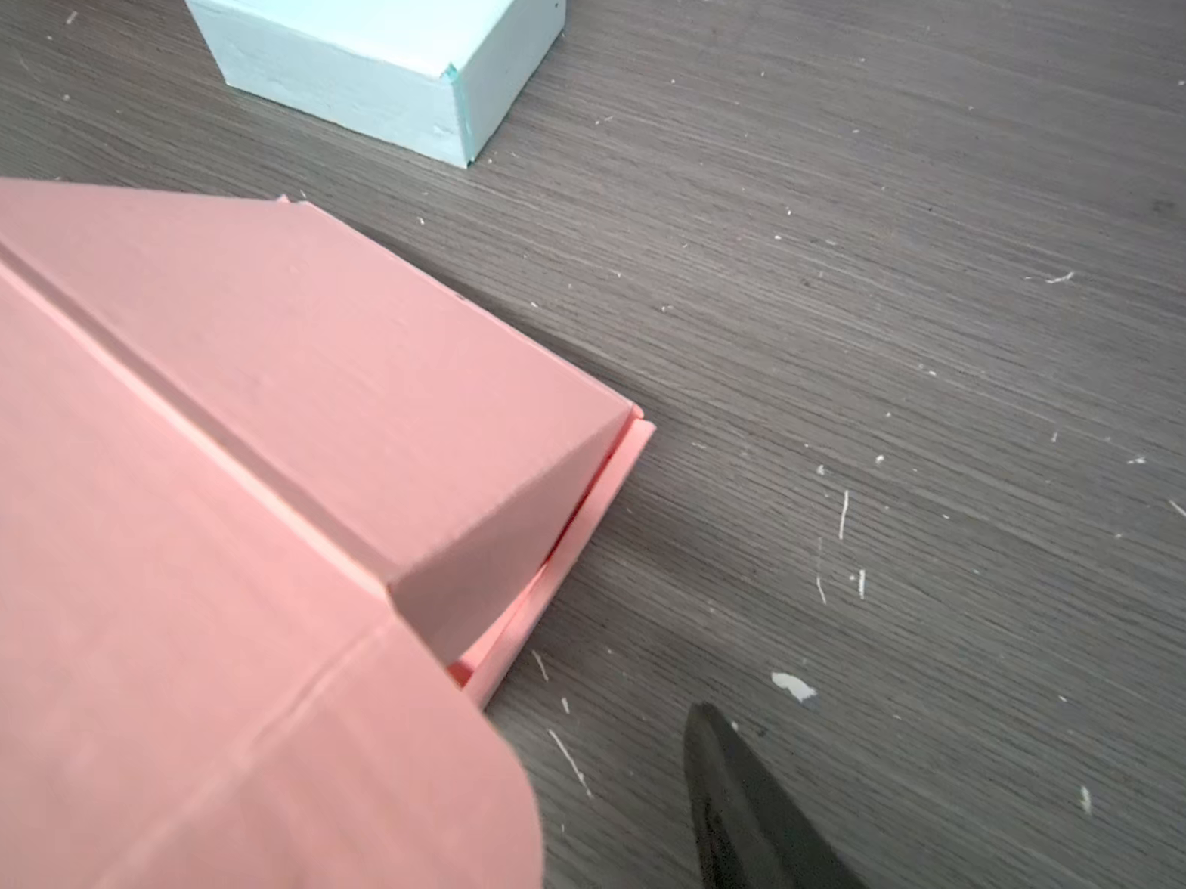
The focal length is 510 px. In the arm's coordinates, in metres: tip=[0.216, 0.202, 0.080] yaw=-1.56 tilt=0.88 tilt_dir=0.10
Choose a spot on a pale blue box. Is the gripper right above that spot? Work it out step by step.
Pale blue box: pixel (409, 62)
Where the gripper would land: (539, 729)
Gap right in the picture ≈ -0.056 m
Gap up in the picture ≈ 0.226 m
Picture right, in the arm's axes = (cos(yaw), sin(yaw)) = (cos(-1.56), sin(-1.56)) = (0.011, -1.000)
Picture up, in the arm's axes = (-sin(yaw), cos(yaw)) = (1.000, 0.011)
Move = gap right · picture right + gap up · picture up = -0.056 · (0.011, -1.000) + 0.226 · (1.000, 0.011) = (0.225, 0.058) m
Goal = tip + move = (0.216, 0.202) + (0.225, 0.058) = (0.441, 0.260) m
Distance to move = √(0.225² + 0.058²) = 0.232 m
Lined up (within 0.02 m)? 0.232 ≥ 0.02, so no
